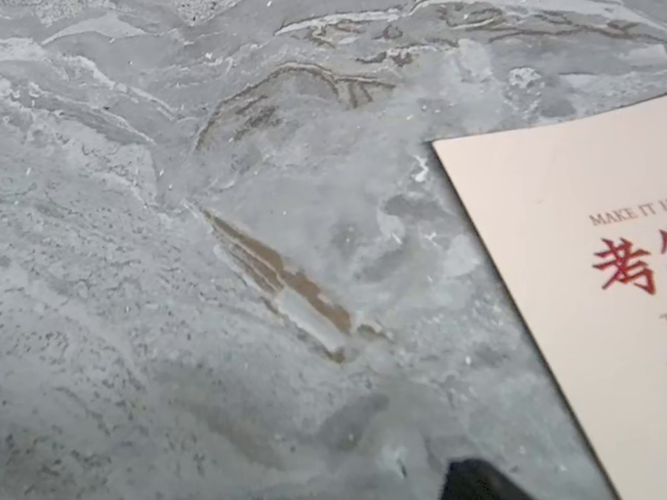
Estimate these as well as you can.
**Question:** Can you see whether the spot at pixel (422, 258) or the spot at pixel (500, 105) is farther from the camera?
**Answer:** The spot at pixel (500, 105).

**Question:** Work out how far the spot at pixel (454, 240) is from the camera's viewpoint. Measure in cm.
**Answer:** 19.0 cm.

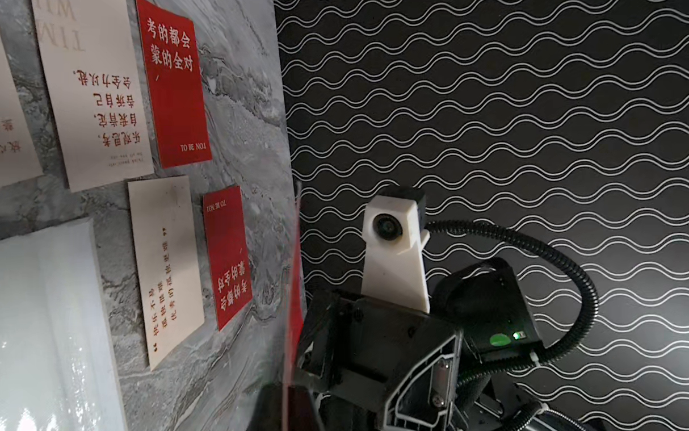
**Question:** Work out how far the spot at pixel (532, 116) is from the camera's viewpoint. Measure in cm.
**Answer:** 70.1 cm.

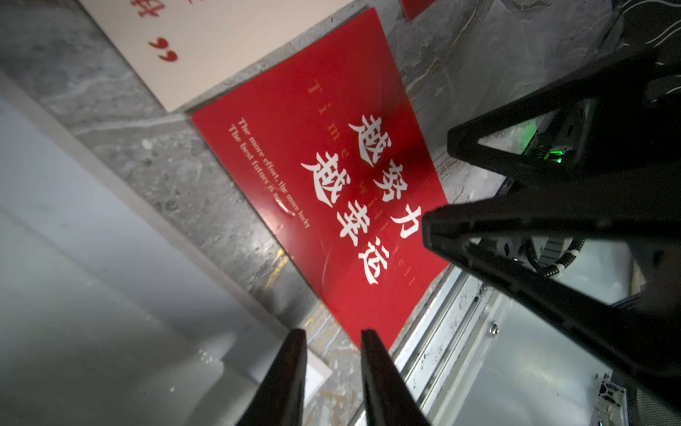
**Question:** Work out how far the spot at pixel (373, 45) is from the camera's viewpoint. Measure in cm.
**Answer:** 12.0 cm.

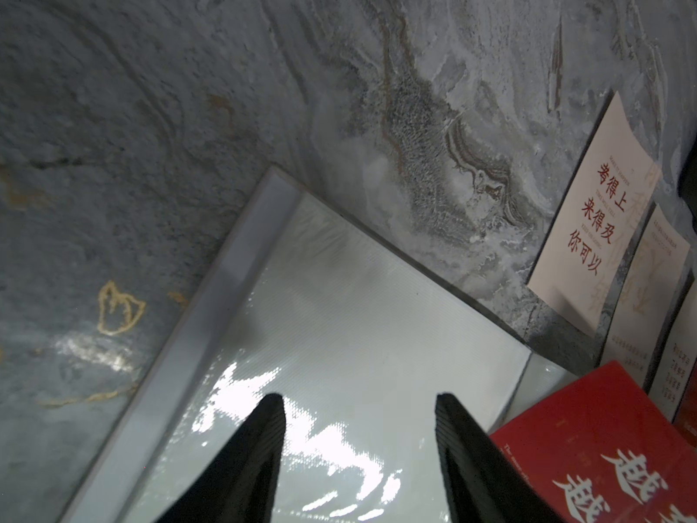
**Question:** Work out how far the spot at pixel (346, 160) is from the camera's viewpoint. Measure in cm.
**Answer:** 12.6 cm.

